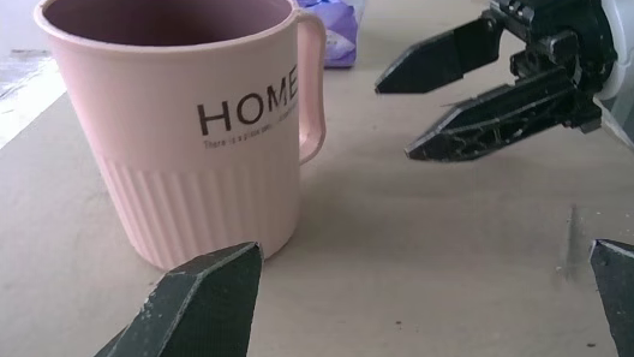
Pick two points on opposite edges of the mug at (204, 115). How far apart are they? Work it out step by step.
Physical size ≈ 10.1 cm
Opposite edges: (83, 130), (322, 102)
Apparent size = √((322 − 83)² + (130 − 102)²) = 241 px
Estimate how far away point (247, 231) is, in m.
0.184
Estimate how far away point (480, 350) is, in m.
0.176
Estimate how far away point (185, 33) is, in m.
0.192
